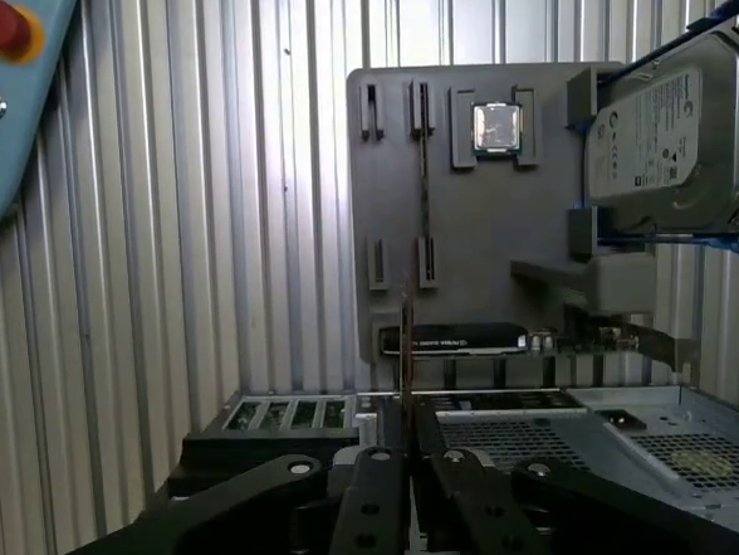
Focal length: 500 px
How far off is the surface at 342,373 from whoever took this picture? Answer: around 15.0 inches
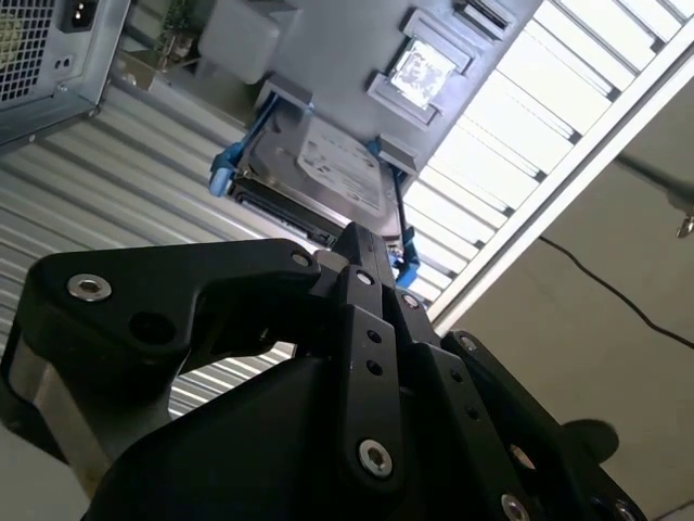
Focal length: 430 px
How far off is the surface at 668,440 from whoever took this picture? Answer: around 70.9 inches
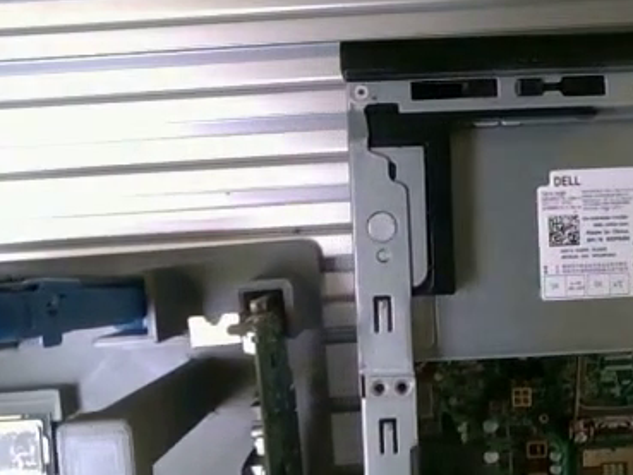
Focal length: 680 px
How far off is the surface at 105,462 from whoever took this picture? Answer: around 9.5 inches
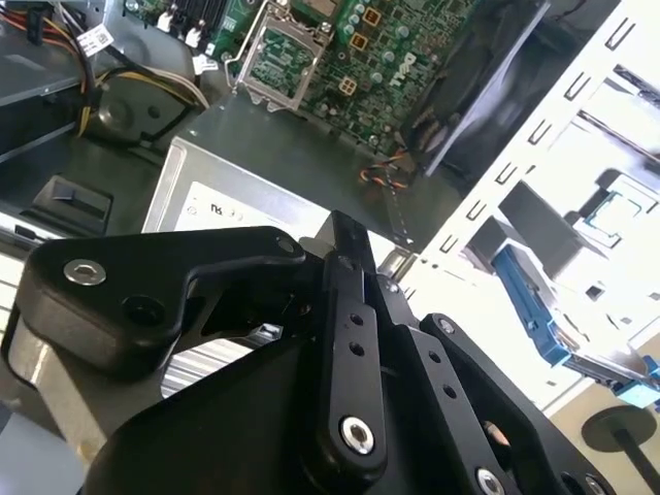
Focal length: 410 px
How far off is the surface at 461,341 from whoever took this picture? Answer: around 4.3 inches
